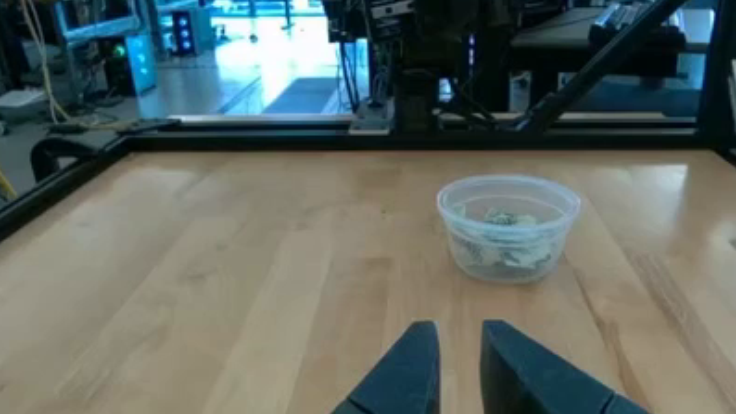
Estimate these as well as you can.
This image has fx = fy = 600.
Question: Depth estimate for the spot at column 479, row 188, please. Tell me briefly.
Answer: Around 48.9 cm.

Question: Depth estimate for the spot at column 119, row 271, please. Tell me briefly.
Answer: Around 47.8 cm.

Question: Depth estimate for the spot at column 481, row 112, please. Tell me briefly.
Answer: Around 79.4 cm.

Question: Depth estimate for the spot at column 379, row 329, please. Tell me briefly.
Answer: Around 38.9 cm.

